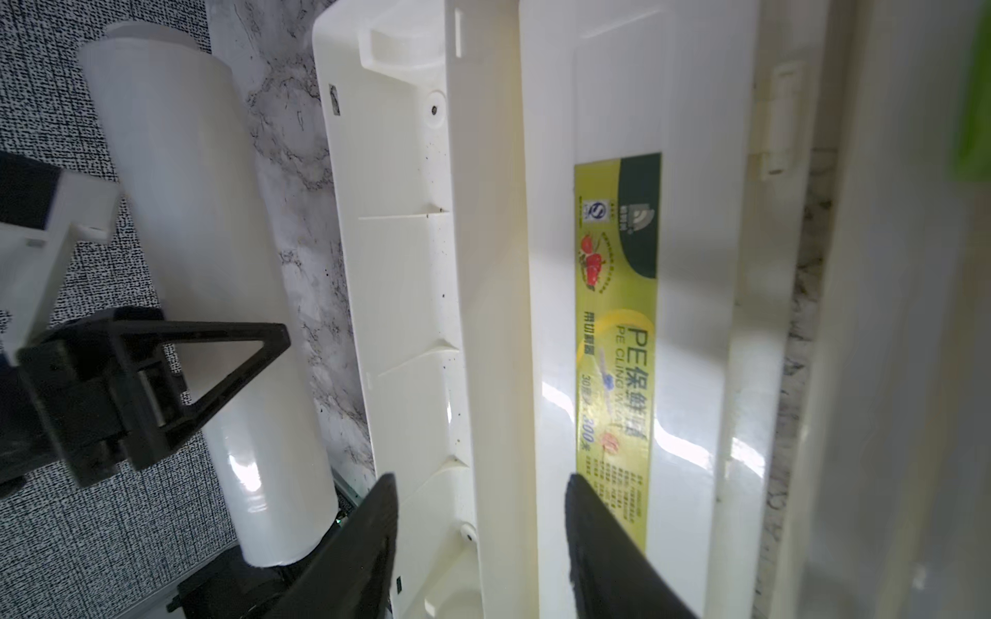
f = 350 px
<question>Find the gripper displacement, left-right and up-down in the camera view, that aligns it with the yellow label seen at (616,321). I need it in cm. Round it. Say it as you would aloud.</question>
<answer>Five centimetres right; two centimetres up.</answer>
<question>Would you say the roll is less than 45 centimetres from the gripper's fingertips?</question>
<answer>Yes.</answer>
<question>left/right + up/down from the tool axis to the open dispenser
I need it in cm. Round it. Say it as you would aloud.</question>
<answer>Five centimetres left; one centimetre up.</answer>
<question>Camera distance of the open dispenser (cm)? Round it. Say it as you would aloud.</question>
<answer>Twenty-two centimetres.</answer>
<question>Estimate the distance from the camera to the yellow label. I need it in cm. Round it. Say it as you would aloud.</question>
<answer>Thirteen centimetres.</answer>
